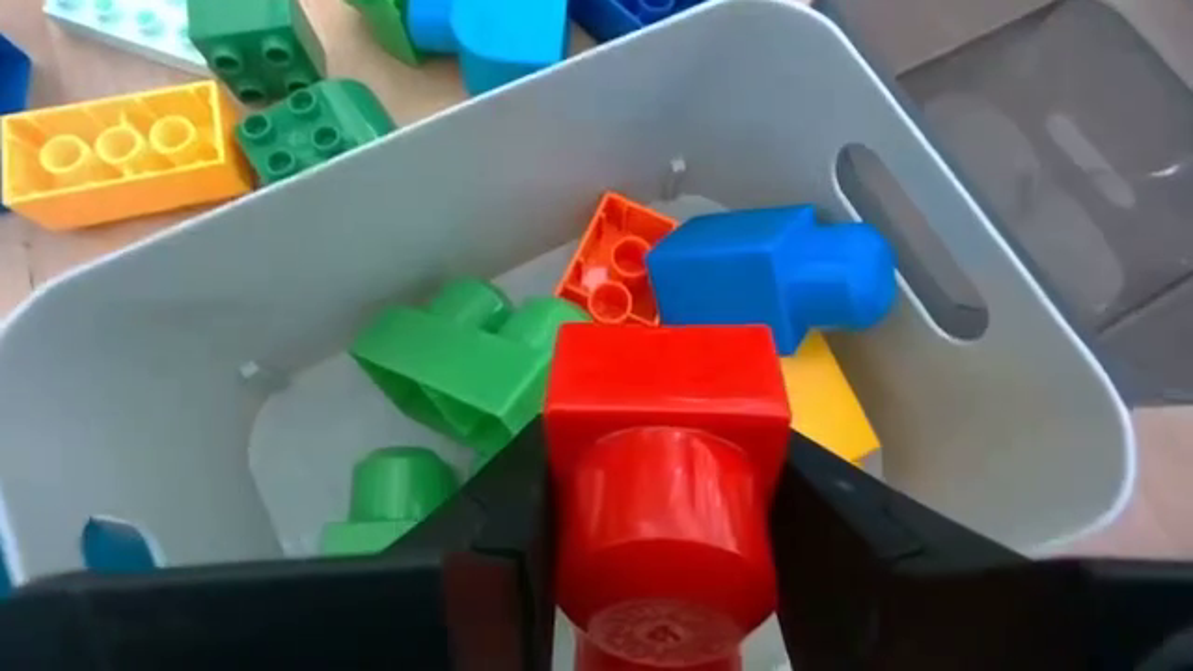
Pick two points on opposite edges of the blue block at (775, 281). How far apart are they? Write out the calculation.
Real span ≈ 6.1 cm
Edge pixels: (655, 291), (895, 272)
Apparent span = sqrt((895 - 655)^2 + (291 - 272)^2) = 241 px
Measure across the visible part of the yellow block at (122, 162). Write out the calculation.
Real span ≈ 3.7 cm
Edge pixels: (111, 97), (132, 216)
Apparent span = sqrt((132 - 111)^2 + (216 - 97)^2) = 121 px
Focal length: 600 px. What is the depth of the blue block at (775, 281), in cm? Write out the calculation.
Depth = focal length * real span / apparent span = 600 * 6.1 / 241 = 15.2 cm
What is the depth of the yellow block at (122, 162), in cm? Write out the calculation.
Depth = focal length * real span / apparent span = 600 * 3.7 / 121 = 18.3 cm
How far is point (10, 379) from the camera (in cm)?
11.2
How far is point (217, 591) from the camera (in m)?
0.034
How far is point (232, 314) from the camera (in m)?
0.147
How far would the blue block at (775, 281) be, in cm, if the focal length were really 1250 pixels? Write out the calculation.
Depth = focal length * real span / apparent span = 1250 * 6.1 / 241 = 31.6 cm
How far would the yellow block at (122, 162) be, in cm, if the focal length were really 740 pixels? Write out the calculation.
Depth = focal length * real span / apparent span = 740 * 3.7 / 121 = 22.6 cm
